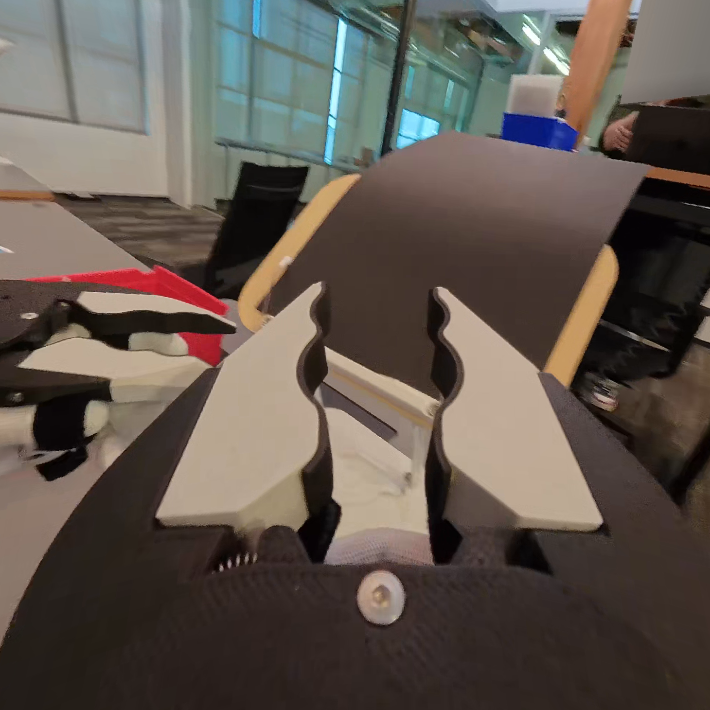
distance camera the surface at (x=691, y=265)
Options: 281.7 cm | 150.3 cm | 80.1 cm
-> 150.3 cm
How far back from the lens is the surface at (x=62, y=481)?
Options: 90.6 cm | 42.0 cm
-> 42.0 cm
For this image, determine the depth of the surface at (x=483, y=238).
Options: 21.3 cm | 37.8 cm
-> 37.8 cm
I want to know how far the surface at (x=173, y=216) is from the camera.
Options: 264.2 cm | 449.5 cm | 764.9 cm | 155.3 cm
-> 449.5 cm
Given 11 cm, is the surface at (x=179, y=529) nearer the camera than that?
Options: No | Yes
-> Yes
